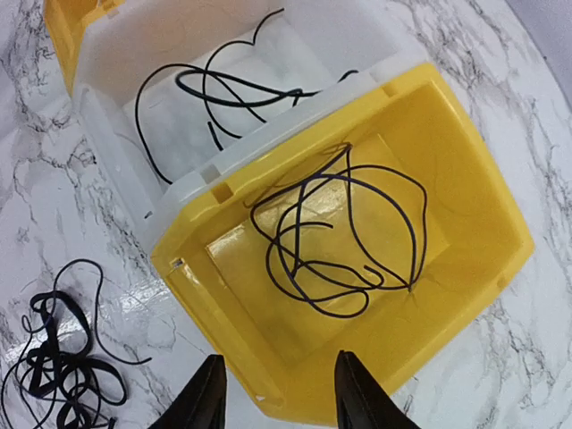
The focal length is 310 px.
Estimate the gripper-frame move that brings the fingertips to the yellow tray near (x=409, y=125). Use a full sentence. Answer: The TCP reaches the yellow tray near (x=409, y=125) after a tool-frame translation of 77 mm to the right, 61 mm up and 110 mm forward.
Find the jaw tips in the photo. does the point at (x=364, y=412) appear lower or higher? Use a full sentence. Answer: In the photo, the point at (x=364, y=412) appears lower than the jaw tips.
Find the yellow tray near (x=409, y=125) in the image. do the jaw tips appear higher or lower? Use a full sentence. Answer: In the image, the jaw tips appear lower than the yellow tray near (x=409, y=125).
